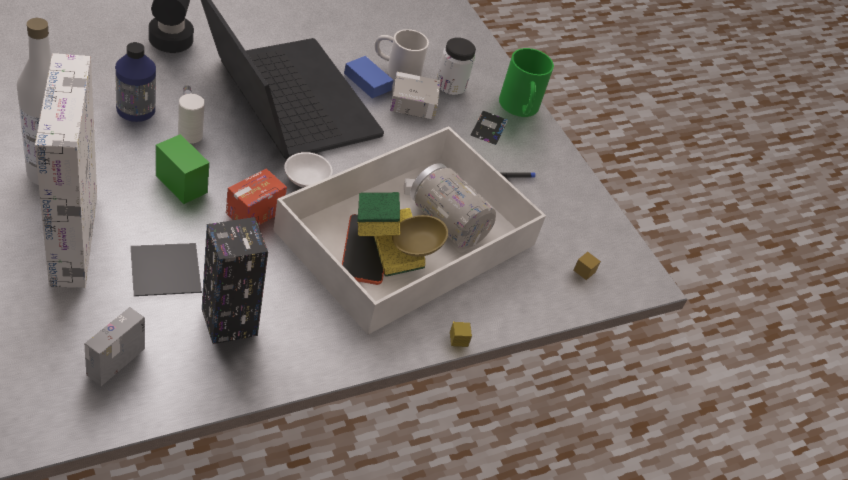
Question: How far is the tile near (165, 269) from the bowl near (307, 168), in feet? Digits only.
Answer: 1

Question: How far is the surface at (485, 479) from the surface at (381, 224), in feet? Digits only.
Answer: 3

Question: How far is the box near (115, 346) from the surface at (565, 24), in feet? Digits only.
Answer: 9

